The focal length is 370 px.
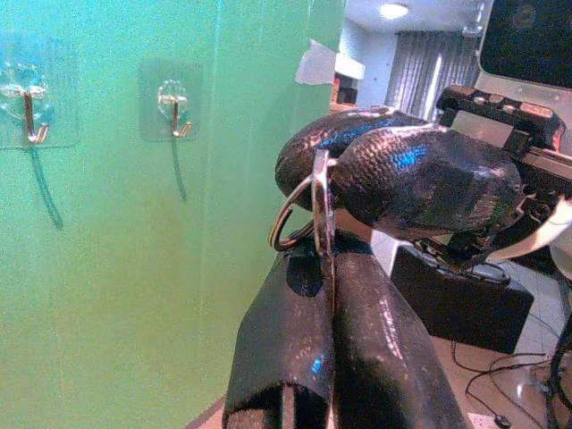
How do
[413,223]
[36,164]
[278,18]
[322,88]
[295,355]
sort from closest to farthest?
1. [295,355]
2. [413,223]
3. [36,164]
4. [278,18]
5. [322,88]

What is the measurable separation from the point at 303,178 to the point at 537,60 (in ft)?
0.327

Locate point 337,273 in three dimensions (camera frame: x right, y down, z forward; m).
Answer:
(0.010, 0.012, 0.073)

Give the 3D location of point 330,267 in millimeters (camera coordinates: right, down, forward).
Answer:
(9, 11, 74)

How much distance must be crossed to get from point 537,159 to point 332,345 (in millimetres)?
96

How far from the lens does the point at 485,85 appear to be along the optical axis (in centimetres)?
13.6

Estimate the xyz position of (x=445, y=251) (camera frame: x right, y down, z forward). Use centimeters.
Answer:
(5.3, 1.2, 12.1)

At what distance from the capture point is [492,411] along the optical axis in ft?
3.118

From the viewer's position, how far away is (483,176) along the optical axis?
8.6 centimetres

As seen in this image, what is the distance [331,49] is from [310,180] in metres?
0.394

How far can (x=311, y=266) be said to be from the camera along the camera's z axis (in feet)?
0.241

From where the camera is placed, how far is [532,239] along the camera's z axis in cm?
12.7

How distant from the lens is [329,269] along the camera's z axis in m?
0.073

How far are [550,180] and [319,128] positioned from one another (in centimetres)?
8.1

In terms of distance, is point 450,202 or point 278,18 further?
point 278,18

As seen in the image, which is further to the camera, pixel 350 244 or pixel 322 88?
pixel 322 88

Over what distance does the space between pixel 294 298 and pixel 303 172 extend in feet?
0.099

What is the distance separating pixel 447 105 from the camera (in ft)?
0.422

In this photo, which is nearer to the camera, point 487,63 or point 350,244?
point 350,244

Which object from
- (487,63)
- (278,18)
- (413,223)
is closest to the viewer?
(413,223)

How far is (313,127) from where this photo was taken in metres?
0.092

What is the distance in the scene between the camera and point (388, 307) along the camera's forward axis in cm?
6.5
